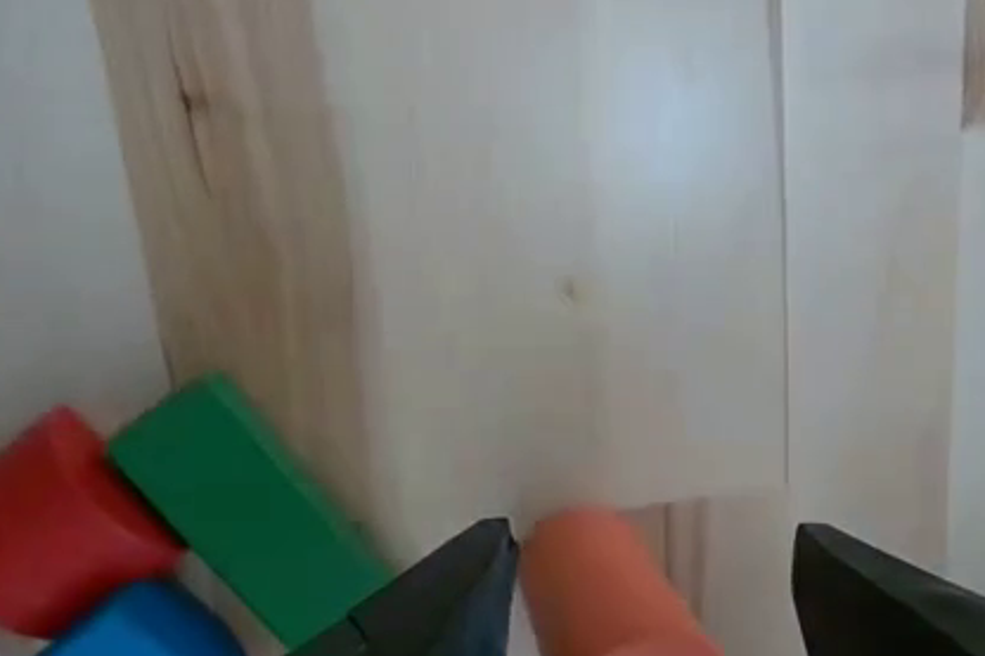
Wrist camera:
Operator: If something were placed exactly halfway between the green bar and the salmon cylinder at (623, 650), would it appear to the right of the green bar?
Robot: Yes
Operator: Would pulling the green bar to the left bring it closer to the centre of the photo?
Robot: No
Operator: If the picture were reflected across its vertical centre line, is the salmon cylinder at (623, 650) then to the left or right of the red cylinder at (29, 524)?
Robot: Left
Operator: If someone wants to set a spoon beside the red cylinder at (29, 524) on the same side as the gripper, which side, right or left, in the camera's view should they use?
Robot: Right
